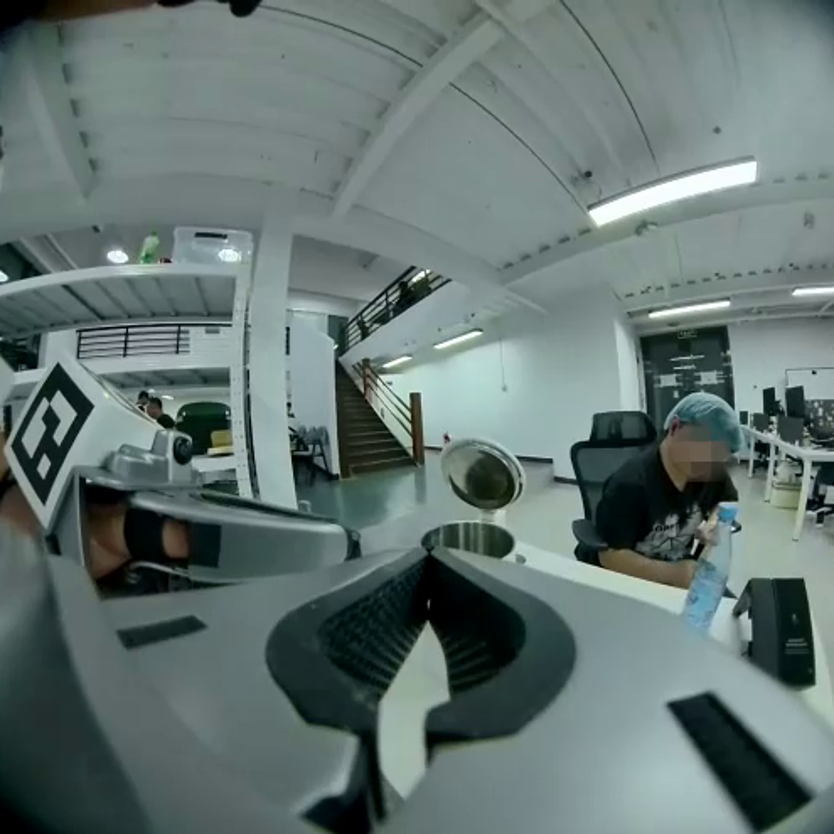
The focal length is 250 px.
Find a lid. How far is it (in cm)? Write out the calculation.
Position in the image: (484, 474)
Edges: (443, 451), (519, 494)
Apparent span = √((519 − 443)² + (494 − 451)²) = 87 px
Actual span ≈ 12.4 cm
Depth = focal length × actual span ÷ apparent span = 250 × 12.4 ÷ 87 = 35.6 cm
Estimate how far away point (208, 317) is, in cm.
121.0
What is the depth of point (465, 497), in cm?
39.0
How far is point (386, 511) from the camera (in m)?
2.60
